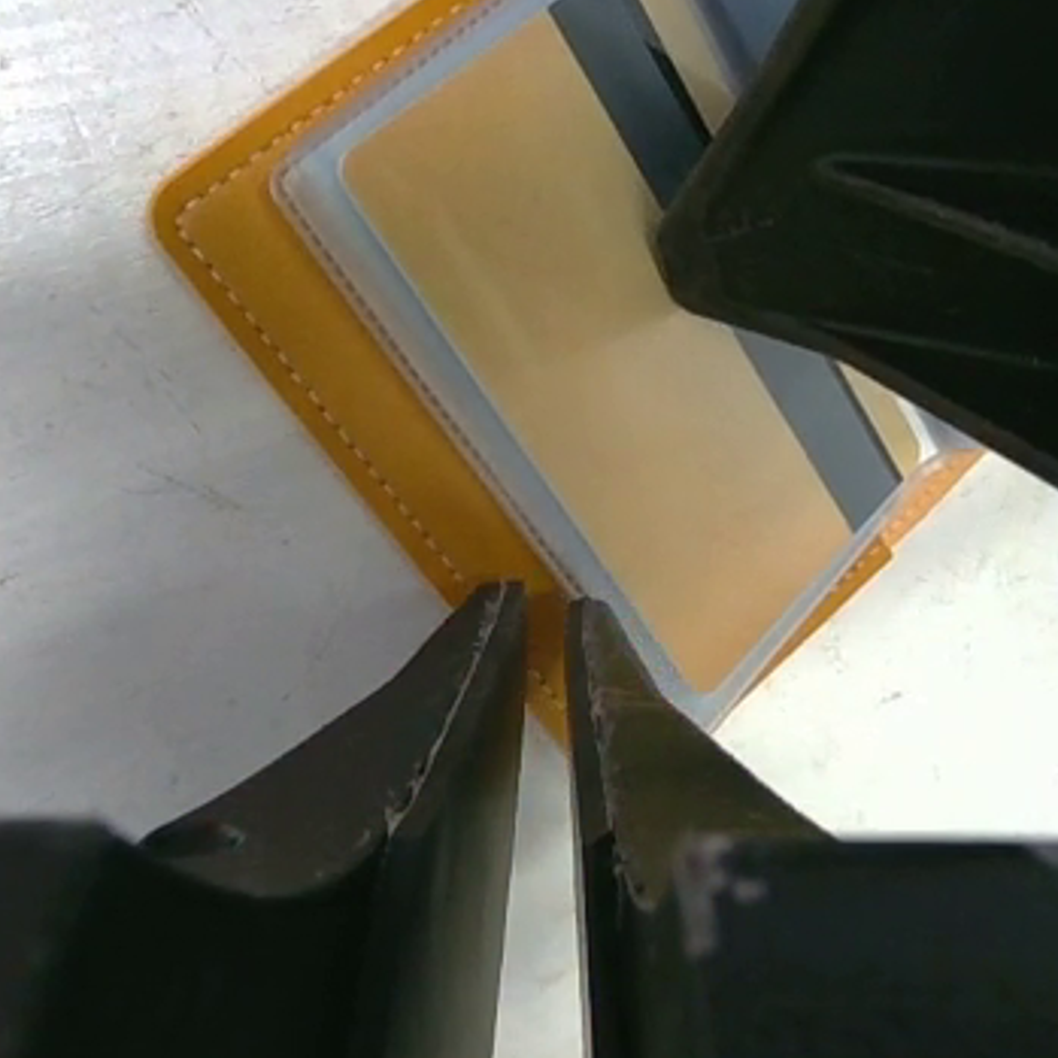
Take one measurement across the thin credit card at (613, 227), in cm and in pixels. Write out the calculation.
True span ~ 8.5 cm
Edges: (488, 46), (839, 555)
Apparent span = sqrt((839 - 488)**2 + (555 - 46)**2) = 618 px
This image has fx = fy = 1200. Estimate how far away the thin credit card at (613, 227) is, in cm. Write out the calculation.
Depth = focal length * true span / apparent span = 1200 * 8.5 / 618 = 16.5 cm
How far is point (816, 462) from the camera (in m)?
0.169
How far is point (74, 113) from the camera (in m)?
0.126
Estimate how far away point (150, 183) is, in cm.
13.1
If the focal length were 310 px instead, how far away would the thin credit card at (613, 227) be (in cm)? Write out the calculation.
Depth = focal length * true span / apparent span = 310 * 8.5 / 618 = 4.3 cm
